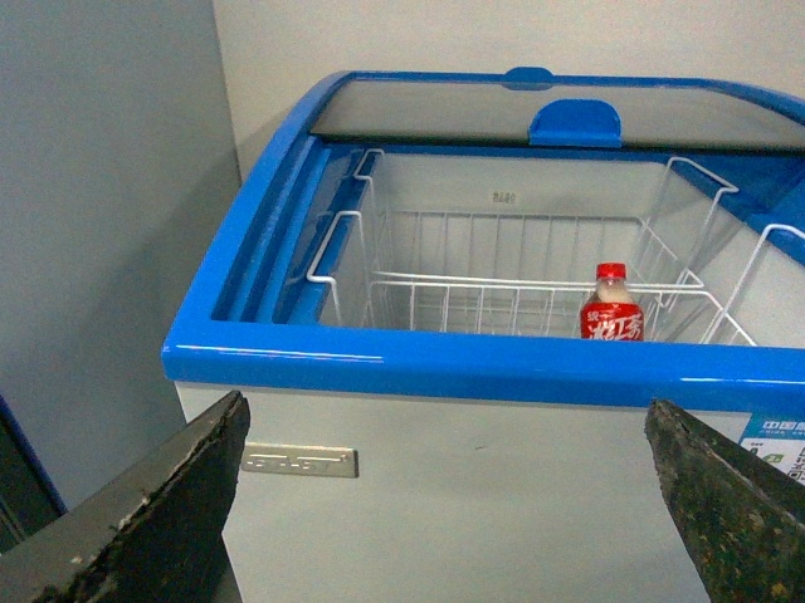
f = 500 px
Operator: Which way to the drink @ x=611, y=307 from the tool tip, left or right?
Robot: right
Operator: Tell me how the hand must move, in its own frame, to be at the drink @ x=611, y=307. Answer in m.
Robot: 0.182 right, 0.156 down, 0.317 forward
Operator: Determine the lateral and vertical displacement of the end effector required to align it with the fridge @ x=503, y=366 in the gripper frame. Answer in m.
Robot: 0.041 right, 0.078 down
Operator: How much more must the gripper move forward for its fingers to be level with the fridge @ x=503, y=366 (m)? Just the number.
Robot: 0.122
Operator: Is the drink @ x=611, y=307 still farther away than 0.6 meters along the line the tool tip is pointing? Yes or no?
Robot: No.
